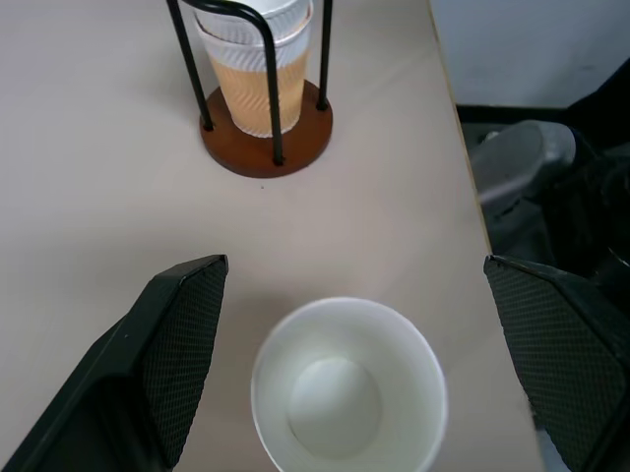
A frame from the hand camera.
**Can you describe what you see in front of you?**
A pale tabletop holds an empty cup between two dark gripper fingers, with a rack of stacked cups farther back.

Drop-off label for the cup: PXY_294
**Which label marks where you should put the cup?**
The cup should go to the spot labelled PXY_294.

**Which is the far one, the cup at (344,389) or the spot at pixel (337,305)?**
the cup at (344,389)

**Could you check if the spot at pixel (221,49) is closer to the camera than 50 centimeters? Reply YES or NO.**
YES

**Tell me the distance between the cup at (344,389) and the spot at pixel (221,49). Report lengths in cm.**
20.6 centimeters

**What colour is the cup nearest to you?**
The nearest cup is white.

**Measure how far the spot at pixel (409,293) and the spot at pixel (219,125) are from each other. Report lengths in cm.**
18.3 centimeters

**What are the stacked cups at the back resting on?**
The round base of a rack

